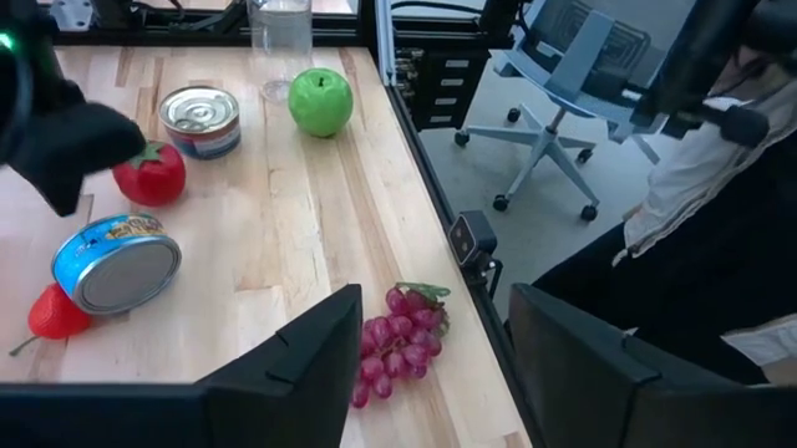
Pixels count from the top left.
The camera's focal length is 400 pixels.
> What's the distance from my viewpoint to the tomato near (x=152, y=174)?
That's 38.4 centimetres.
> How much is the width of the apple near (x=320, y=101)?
That'd be about 7.8 centimetres.
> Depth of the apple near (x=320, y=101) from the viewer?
47.9 centimetres from the camera.
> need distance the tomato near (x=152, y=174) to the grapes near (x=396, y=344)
Roughly 28.2 centimetres.
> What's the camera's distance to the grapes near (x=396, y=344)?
Its depth is about 34.0 centimetres.
